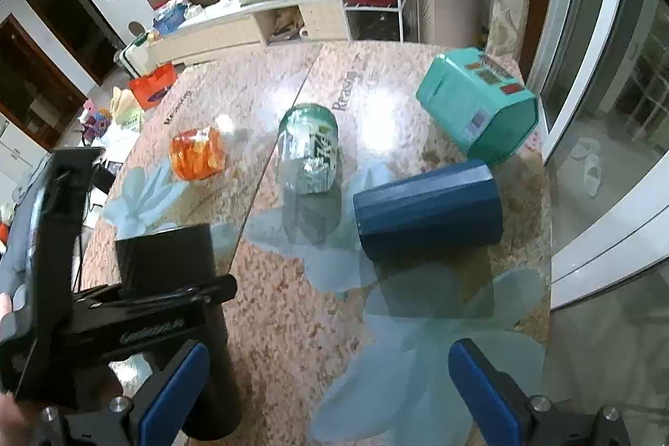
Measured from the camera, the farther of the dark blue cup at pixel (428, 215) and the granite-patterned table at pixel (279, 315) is the granite-patterned table.
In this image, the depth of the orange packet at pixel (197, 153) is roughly 27.6 centimeters.
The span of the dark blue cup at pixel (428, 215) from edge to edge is 5.9 centimeters.
